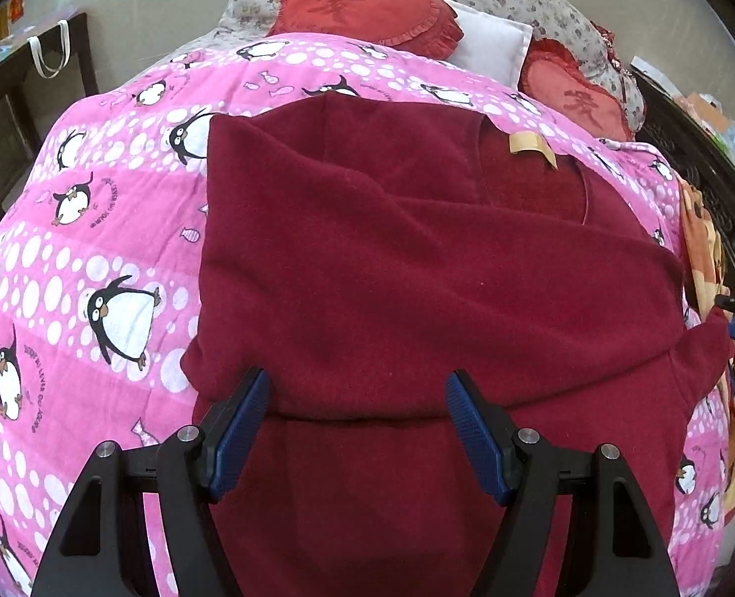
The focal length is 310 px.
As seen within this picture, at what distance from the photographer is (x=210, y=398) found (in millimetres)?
115

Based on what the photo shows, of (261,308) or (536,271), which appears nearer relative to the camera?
(261,308)

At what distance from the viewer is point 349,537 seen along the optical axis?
0.328ft

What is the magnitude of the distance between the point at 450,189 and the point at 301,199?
0.095 metres

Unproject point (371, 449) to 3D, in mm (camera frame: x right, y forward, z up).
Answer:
(2, 121, -65)

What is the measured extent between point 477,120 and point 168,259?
0.736 feet

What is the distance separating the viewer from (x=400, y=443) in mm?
124

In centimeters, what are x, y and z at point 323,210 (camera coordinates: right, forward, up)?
(-2.1, 14.3, 4.3)

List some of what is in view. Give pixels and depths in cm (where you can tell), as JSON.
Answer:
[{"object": "dark red fleece sweater", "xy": [410, 284], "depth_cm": 13.8}, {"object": "white pillow", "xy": [489, 44]}, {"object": "tan neck label", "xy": [530, 143], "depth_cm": 18.0}, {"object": "pink penguin quilt", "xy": [86, 223]}]

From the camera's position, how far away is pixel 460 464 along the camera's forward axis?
121 mm

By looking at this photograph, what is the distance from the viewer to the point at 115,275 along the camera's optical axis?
13.6 cm

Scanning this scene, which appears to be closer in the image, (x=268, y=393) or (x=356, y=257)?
(x=268, y=393)

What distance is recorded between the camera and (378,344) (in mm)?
134

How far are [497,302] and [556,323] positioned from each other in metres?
0.042

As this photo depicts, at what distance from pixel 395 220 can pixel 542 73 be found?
79.6cm

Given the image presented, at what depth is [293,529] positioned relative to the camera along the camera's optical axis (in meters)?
0.098

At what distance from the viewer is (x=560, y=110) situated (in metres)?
0.542
